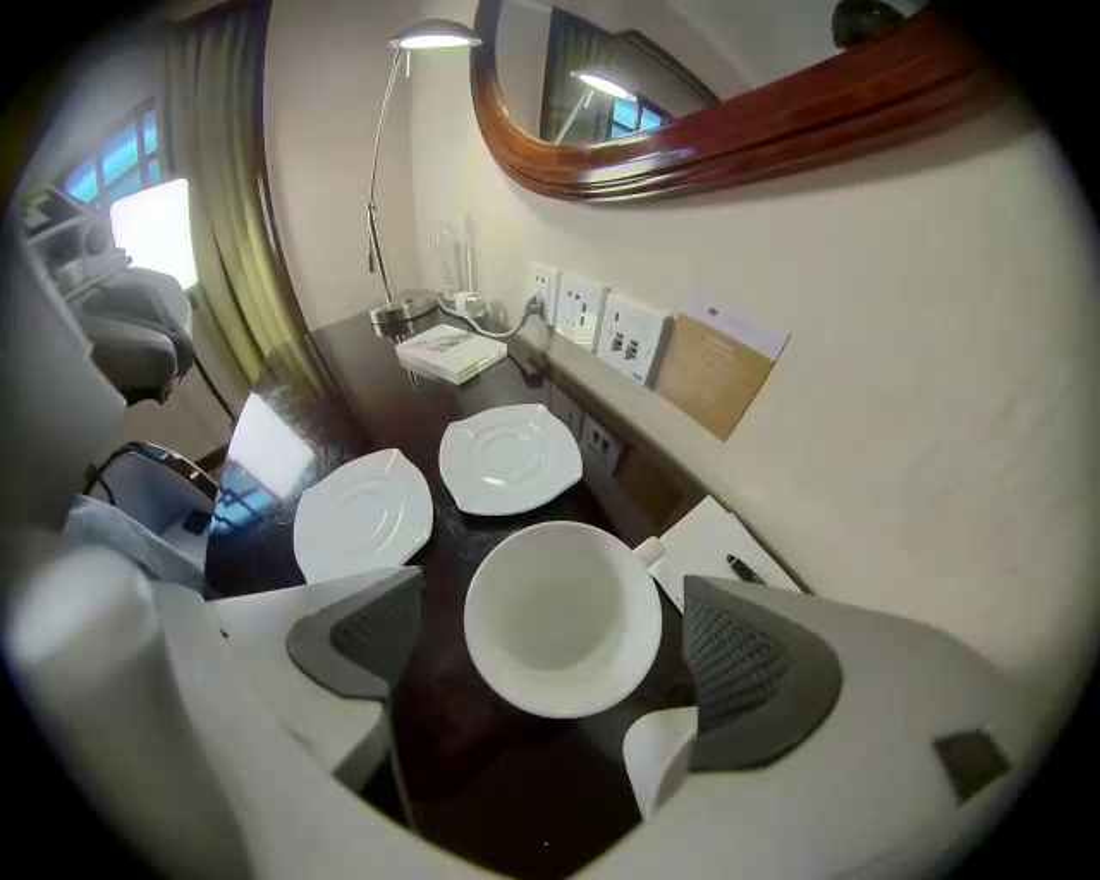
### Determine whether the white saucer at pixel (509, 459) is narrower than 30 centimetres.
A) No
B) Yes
B)

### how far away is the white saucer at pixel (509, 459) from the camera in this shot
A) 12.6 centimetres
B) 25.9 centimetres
B)

